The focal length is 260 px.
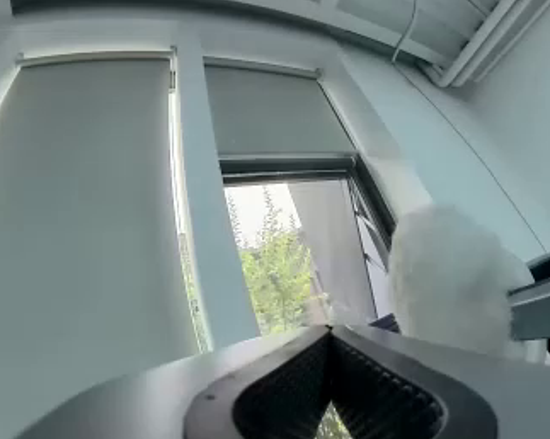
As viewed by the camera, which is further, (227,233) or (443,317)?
(227,233)

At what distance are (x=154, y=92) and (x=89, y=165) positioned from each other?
0.420m

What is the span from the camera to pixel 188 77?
821 millimetres

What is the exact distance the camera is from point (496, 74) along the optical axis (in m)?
1.630

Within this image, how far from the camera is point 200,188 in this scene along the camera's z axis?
2.076ft

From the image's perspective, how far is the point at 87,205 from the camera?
710 millimetres

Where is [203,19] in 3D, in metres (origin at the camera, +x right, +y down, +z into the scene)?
(-0.387, -0.960, 1.061)

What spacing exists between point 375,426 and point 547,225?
2.147m

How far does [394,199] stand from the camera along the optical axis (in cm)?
106.4

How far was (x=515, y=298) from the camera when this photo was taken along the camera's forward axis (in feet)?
0.368

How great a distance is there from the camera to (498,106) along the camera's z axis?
166.4 cm

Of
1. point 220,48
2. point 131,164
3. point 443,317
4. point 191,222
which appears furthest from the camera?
point 220,48

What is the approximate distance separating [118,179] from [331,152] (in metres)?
0.864

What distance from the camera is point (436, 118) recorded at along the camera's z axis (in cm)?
131.0

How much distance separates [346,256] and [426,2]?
6.399ft

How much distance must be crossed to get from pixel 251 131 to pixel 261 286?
63.4 centimetres

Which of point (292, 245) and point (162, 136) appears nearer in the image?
point (162, 136)

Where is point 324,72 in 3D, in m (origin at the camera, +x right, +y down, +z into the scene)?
(0.272, -0.888, 1.383)

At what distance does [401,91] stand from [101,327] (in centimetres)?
175.7

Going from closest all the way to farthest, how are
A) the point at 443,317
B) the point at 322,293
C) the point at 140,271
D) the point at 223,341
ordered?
the point at 443,317 < the point at 223,341 < the point at 140,271 < the point at 322,293

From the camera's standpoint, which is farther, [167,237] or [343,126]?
[343,126]

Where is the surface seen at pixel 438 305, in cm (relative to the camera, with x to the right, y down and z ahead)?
(10.0, 5.6, 13.7)

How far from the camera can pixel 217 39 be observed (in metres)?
1.130
